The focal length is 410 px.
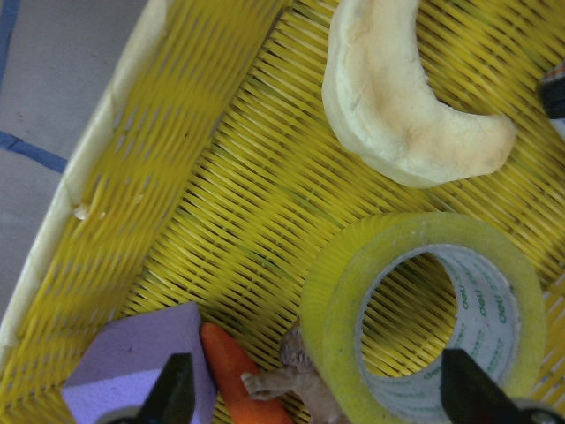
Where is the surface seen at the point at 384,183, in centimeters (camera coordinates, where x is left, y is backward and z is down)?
(-5.7, -23.2, -1.7)

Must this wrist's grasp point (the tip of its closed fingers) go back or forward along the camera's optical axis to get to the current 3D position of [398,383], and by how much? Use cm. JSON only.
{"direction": "forward", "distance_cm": 6.2}

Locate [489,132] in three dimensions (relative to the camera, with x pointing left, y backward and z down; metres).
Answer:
(-0.100, -0.198, -0.039)

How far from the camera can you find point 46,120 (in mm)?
246

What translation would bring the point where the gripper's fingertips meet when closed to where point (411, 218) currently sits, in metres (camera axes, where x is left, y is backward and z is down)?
(-0.043, -0.017, -0.056)

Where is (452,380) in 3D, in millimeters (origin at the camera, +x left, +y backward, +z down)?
(-56, -136, 56)

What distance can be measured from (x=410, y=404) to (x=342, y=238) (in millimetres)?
87

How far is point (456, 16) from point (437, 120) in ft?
0.20

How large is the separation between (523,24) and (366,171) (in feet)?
0.35

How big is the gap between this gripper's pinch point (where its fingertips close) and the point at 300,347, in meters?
0.07

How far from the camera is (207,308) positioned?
0.846 ft

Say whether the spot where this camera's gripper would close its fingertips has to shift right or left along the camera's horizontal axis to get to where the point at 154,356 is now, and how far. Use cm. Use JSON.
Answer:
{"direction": "left", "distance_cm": 7.7}

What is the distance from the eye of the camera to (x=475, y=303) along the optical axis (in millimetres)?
218

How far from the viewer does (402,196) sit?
23.4 cm

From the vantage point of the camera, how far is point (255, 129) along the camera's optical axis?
0.757 ft

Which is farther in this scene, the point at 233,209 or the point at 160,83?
the point at 233,209

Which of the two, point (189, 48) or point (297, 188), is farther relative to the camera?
point (297, 188)

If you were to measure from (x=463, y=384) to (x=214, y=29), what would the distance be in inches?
6.88

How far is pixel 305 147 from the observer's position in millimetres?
231

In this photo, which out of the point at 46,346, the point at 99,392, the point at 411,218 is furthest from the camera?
the point at 46,346

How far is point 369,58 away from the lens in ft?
0.59

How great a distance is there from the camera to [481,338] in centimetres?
21.3

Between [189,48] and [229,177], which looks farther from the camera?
[229,177]

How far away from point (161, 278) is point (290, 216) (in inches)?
3.47

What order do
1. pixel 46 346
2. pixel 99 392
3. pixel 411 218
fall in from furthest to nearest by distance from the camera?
pixel 46 346 → pixel 99 392 → pixel 411 218

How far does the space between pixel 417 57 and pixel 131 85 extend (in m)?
0.13

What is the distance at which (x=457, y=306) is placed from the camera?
23.4 cm
